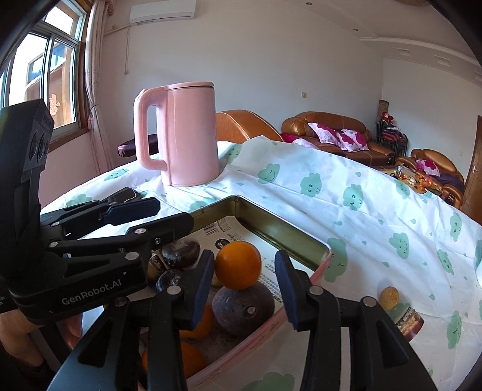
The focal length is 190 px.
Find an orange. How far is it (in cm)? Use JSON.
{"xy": [238, 265], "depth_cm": 10.7}
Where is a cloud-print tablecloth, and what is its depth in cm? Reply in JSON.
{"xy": [361, 210], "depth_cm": 29.7}
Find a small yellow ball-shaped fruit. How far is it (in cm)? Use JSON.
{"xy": [389, 298], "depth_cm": 13.2}
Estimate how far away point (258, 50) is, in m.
1.827
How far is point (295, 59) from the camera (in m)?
2.032
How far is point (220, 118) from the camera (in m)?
1.383
